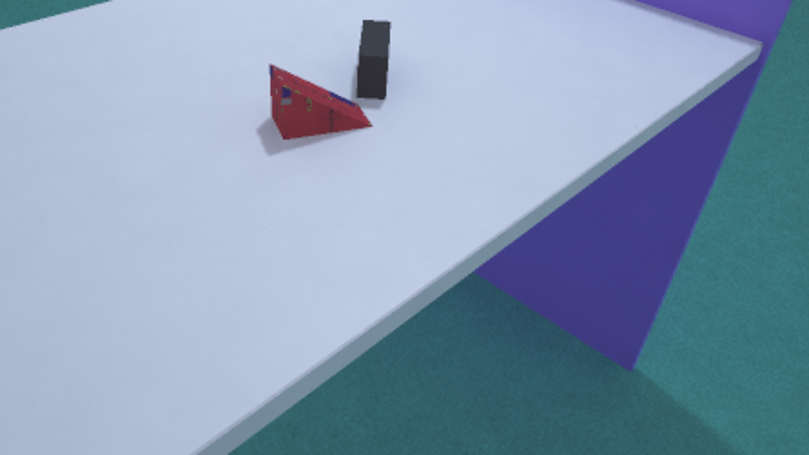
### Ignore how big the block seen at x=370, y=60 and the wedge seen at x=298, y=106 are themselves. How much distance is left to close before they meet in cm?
1.6

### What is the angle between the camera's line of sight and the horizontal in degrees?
39

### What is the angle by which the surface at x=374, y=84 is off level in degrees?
90

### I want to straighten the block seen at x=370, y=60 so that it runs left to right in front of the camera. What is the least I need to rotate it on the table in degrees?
89

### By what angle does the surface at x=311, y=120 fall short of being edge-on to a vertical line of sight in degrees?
0

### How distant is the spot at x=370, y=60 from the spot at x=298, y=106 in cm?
13.1

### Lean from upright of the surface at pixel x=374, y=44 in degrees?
90

